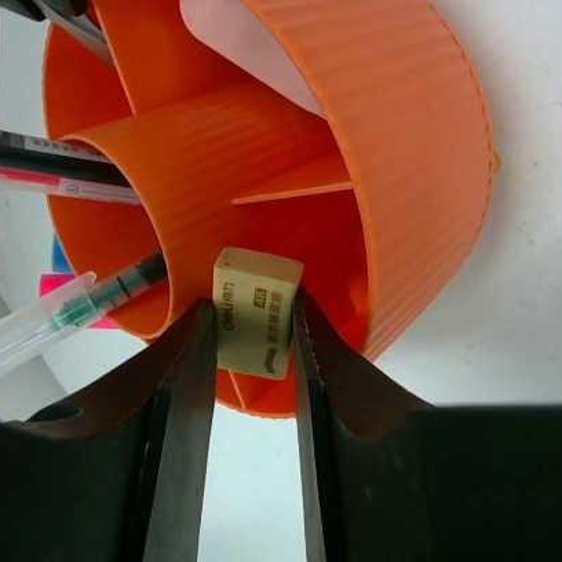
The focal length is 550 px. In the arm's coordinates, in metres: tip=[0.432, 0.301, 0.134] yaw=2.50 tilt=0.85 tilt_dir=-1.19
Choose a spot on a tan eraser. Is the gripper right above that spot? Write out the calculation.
Tan eraser: at (252, 311)
Spot straight below the gripper: (256, 305)
Offset right in the image ≈ 0.007 m
Offset up in the image ≈ 0.005 m
Image right, in the arm's axes = (cos(yaw), sin(yaw)) = (cos(2.50), sin(2.50)) = (-0.801, 0.598)
Image up, in the arm's axes = (-sin(yaw), cos(yaw)) = (-0.598, -0.801)
Move = offset right · image right + offset up · image up = 0.007 · (-0.801, 0.598) + 0.005 · (-0.598, -0.801) = (-0.009, 0.000) m
New position = tip + move = (0.432, 0.301) + (-0.009, 0.000) = (0.423, 0.301) m
Length of the move = √((-0.009)² + 0.000²) = 0.009 m
Lined up (within 0.02 m)? 0.009 < 0.02, so yes
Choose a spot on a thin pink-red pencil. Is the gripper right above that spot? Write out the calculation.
Thin pink-red pencil: at (14, 177)
Spot straight below the gripper: (256, 305)
Offset right in the image ≈ -0.053 m
Offset up in the image ≈ 0.034 m
Image right, in the arm's axes = (cos(yaw), sin(yaw)) = (cos(2.50), sin(2.50)) = (-0.801, 0.598)
Image up, in the arm's axes = (-sin(yaw), cos(yaw)) = (-0.598, -0.801)
Move = offset right · image right + offset up · image up = -0.053 · (-0.801, 0.598) + 0.034 · (-0.598, -0.801) = (0.022, -0.059) m
New position = tip + move = (0.432, 0.301) + (0.022, -0.059) = (0.454, 0.242) m
Length of the move = √(0.022² + (-0.059)²) = 0.063 m
Lined up (within 0.02 m)? 0.063 ≥ 0.02, so no
